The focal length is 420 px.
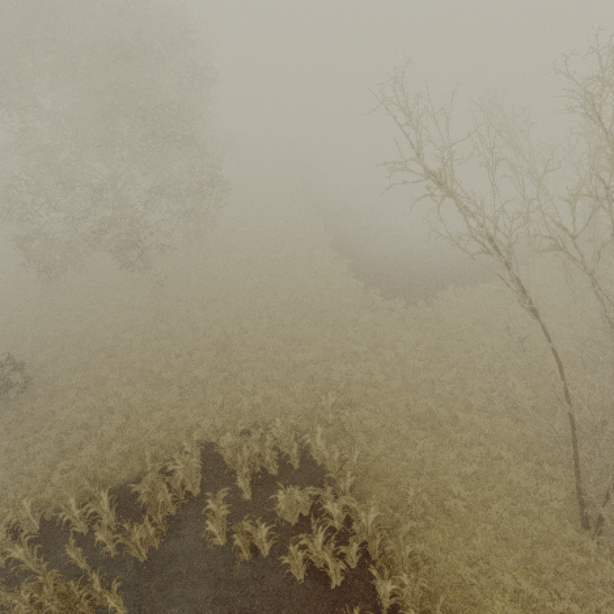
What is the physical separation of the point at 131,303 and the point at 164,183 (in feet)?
25.2

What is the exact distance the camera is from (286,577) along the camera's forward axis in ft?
39.7

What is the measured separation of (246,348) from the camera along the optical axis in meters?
20.0

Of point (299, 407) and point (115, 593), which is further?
point (299, 407)

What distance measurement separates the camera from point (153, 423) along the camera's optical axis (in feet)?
54.6

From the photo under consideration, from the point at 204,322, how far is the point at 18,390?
9.30 meters

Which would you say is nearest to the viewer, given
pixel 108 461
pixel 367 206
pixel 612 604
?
pixel 612 604

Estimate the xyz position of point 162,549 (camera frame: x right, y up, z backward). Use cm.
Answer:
(-440, -725, -1304)

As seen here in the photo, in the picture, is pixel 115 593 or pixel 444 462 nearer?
pixel 115 593

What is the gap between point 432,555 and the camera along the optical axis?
11.9 meters

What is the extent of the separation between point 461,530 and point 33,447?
15444 mm

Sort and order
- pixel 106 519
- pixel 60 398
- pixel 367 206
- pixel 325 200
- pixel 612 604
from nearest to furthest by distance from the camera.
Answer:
pixel 612 604, pixel 106 519, pixel 60 398, pixel 367 206, pixel 325 200

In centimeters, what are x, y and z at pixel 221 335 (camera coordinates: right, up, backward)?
(-432, -136, -2089)

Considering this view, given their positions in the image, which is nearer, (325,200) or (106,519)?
(106,519)

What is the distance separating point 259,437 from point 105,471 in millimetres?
5638

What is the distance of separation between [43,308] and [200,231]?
11319mm

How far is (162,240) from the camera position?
3224cm

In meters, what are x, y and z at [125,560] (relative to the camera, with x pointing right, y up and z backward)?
(-5.49, -7.53, -12.86)

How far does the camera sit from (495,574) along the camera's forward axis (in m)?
11.7

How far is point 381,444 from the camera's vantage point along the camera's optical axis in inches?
578

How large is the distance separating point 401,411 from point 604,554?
244 inches
